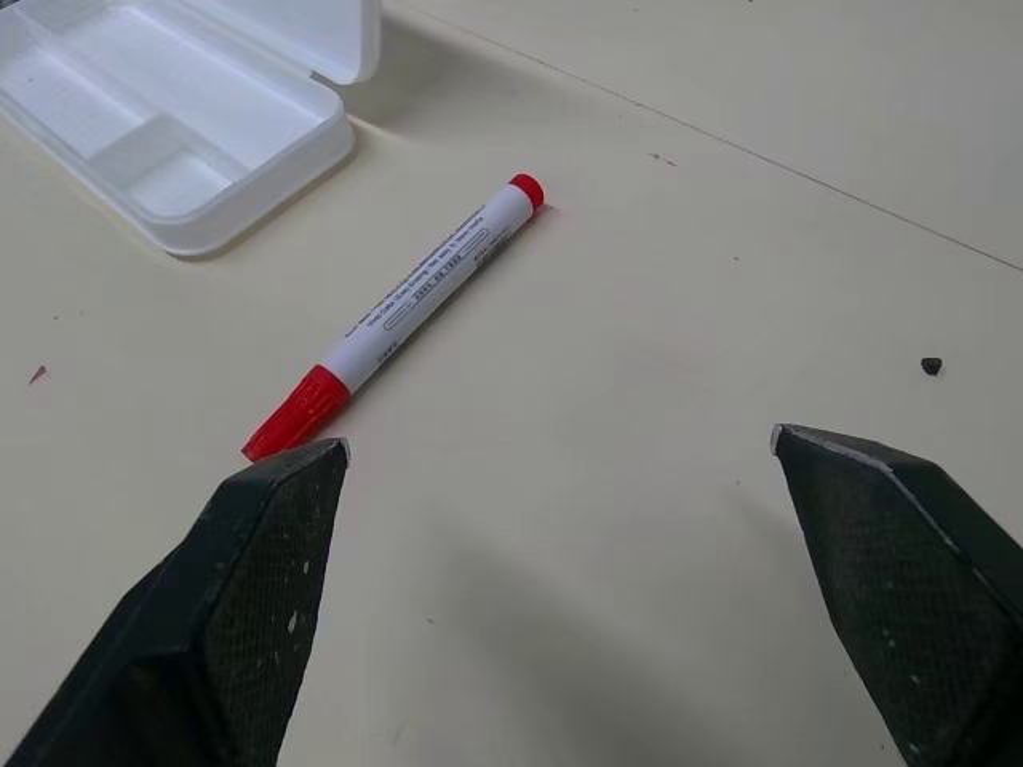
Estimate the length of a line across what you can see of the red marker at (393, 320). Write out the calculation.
Real size ≈ 1.2 cm
Endpoints: (378, 305), (408, 335)
Apparent size = √((408 − 378)² + (335 − 305)²) = 42 px
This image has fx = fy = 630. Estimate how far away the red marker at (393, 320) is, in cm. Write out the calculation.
Depth = focal length × real size / apparent size = 630 × 1.2 / 42 = 18.0 cm
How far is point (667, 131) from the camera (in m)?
0.239
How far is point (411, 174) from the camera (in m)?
0.233
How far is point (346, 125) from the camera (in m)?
0.230
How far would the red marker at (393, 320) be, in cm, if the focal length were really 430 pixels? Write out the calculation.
Depth = focal length × real size / apparent size = 430 × 1.2 / 42 = 12.3 cm
